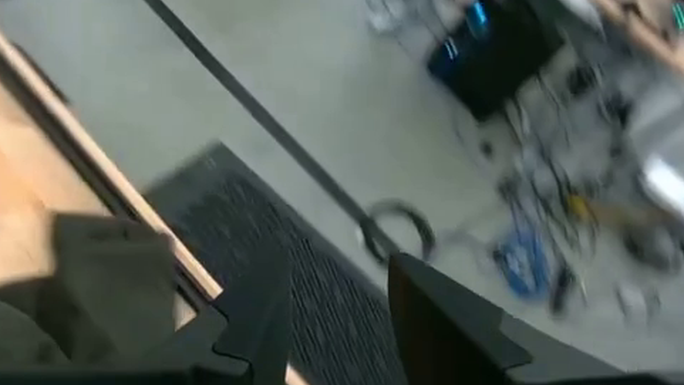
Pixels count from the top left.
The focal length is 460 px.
(1) camera to the olive garment @ (86, 286) distance pls
In meters, please. Format: JSON
Solution: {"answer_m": 0.42}
(2) Which sits in front relative to the camera, the point at (216, 128) or the point at (612, 78)? Format: JSON
Solution: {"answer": "point at (216, 128)"}
(3) Give me the range from the camera to the point at (66, 142). In meters, please. Format: JSON
Solution: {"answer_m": 0.54}
(4) Camera distance of the point at (232, 85), in meters? Format: JSON
Solution: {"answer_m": 1.78}
